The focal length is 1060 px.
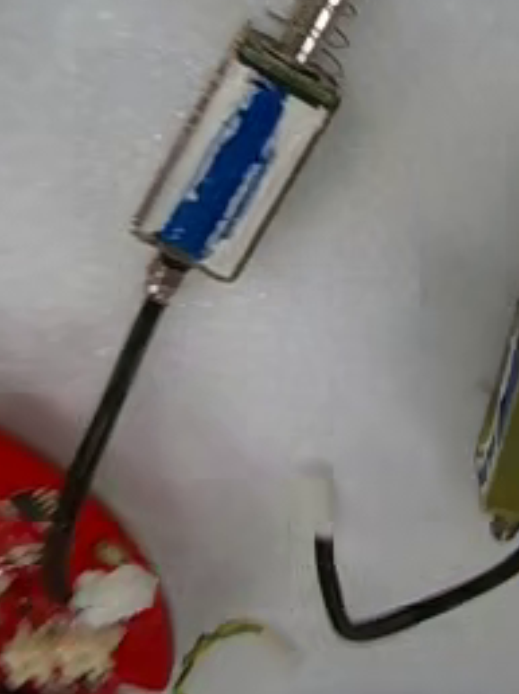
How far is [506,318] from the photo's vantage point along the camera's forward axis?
0.16m

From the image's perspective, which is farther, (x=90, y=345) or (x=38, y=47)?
(x=90, y=345)

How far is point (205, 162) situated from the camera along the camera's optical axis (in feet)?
0.45

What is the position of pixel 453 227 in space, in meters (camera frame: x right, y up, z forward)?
(0.029, 0.018, 0.154)

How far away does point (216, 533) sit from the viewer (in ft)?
0.62

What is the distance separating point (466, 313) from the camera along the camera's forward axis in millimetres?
161

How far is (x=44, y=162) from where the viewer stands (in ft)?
0.51

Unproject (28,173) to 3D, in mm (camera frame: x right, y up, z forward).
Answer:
(-33, 25, 155)

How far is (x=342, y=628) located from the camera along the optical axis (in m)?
0.20

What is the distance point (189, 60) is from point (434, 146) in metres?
0.04

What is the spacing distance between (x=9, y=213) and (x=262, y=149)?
0.142ft

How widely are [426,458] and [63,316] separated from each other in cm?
6.3

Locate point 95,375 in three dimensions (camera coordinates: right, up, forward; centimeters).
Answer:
(-2.6, -0.4, 17.2)

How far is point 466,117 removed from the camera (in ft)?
0.47

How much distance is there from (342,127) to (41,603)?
3.64 inches

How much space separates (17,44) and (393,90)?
5.2 centimetres

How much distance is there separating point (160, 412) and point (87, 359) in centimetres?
1.5

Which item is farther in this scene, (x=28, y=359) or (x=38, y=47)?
(x=28, y=359)

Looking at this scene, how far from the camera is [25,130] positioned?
152 millimetres

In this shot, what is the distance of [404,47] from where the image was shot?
0.14 meters
